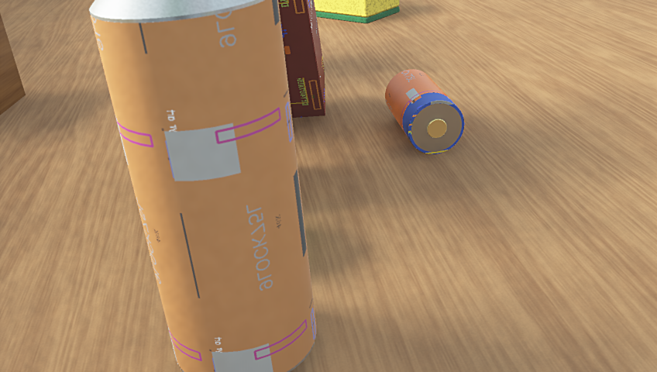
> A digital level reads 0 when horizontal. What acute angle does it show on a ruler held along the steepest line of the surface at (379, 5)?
roughly 90°
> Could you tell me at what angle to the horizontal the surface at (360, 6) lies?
roughly 90°
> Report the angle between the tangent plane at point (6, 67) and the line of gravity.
roughly 0°
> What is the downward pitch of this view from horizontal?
roughly 27°
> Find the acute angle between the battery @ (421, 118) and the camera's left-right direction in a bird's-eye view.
roughly 82°
